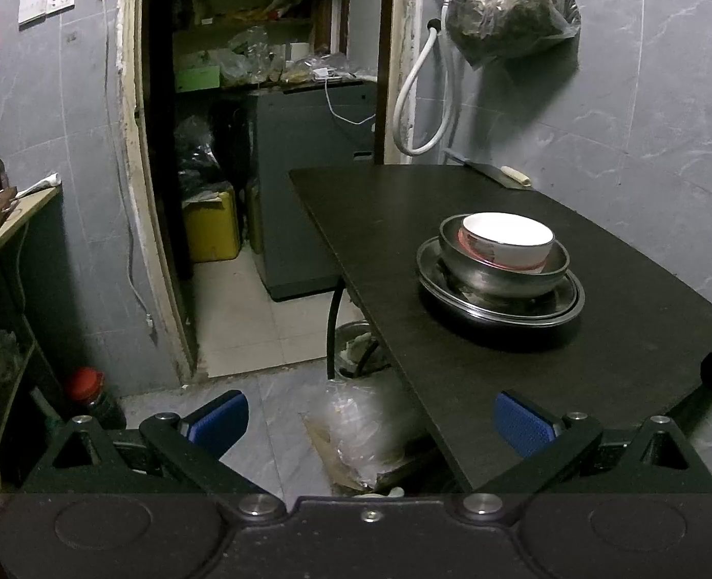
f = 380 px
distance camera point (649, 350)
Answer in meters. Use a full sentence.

The estimated depth of point (649, 350) from the camera is 0.295 m.

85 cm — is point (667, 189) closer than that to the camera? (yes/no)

Yes.

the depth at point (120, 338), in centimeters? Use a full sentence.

The range from the camera to point (120, 338) is 104.4 cm.

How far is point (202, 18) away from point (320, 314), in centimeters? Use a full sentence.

The distance of point (202, 18) from point (320, 314) is about 170.1 cm.

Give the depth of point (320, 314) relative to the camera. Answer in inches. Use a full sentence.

The depth of point (320, 314) is 62.8 in.

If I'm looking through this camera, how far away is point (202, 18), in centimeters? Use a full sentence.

The distance from the camera to point (202, 18) is 155.7 cm.

